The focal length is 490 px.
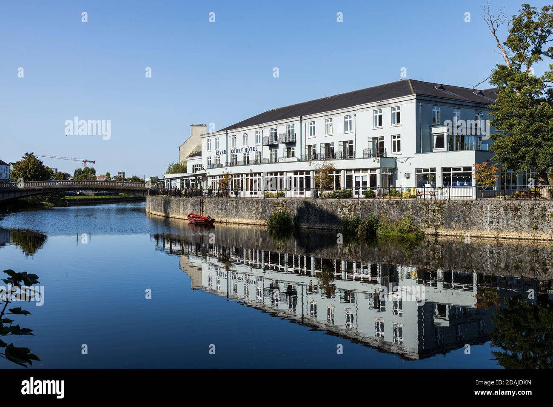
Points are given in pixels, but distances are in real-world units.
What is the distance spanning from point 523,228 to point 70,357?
27933 mm

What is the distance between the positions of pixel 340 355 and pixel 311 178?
42.2 m

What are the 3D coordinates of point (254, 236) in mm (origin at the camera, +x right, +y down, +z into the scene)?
(-1755, 2591, 38844)

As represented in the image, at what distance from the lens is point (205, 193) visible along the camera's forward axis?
63656 mm

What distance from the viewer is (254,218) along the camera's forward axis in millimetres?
48969

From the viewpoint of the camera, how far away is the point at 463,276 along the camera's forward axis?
20188 mm

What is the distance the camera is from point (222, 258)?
2770 cm

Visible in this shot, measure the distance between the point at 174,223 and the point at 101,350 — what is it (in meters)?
44.6

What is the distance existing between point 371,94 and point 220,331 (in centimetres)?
4353

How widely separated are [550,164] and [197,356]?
30.0 m

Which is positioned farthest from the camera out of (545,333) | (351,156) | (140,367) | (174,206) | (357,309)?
(174,206)

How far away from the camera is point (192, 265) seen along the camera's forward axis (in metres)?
25.2

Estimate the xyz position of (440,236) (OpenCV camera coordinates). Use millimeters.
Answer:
(11278, 2261, 33906)

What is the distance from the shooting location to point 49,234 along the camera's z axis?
41219 mm

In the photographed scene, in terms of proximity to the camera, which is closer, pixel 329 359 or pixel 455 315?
pixel 329 359

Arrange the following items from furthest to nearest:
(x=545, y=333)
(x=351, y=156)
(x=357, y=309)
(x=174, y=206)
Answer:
(x=174, y=206), (x=351, y=156), (x=357, y=309), (x=545, y=333)

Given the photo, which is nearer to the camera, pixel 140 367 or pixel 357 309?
pixel 140 367

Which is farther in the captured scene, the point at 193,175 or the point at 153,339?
the point at 193,175

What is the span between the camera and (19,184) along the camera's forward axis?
238 ft

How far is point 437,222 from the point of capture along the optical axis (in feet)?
112

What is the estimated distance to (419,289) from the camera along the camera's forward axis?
713 inches

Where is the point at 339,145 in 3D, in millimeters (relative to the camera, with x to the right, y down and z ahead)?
(6581, -6090, 51844)

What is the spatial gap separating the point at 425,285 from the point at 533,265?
6440mm
